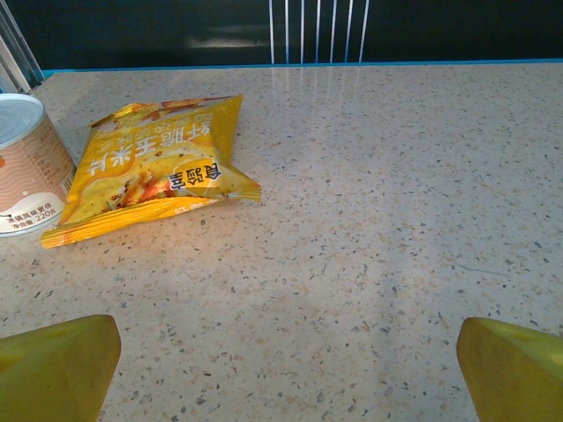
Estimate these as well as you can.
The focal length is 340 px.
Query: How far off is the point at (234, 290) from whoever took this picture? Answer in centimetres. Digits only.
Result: 19
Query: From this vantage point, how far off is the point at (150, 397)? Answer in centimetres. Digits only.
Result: 15
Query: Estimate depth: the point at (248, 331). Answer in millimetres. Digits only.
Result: 175
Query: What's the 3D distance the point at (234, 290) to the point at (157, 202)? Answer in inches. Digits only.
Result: 3
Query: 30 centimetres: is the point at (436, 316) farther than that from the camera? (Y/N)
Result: N
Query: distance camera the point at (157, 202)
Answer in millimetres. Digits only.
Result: 201
